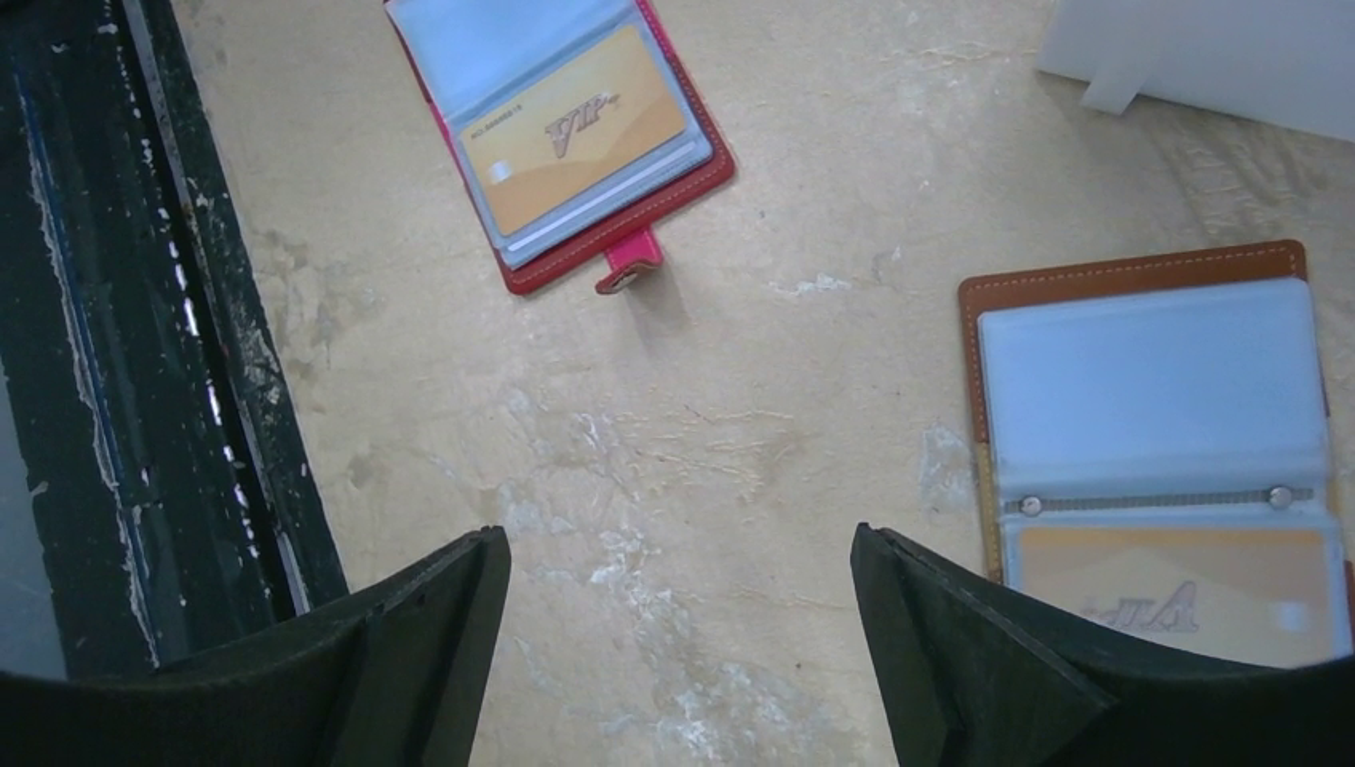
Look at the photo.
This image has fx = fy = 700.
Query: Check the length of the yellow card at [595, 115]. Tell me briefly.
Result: Around 3.3 inches, longest side.
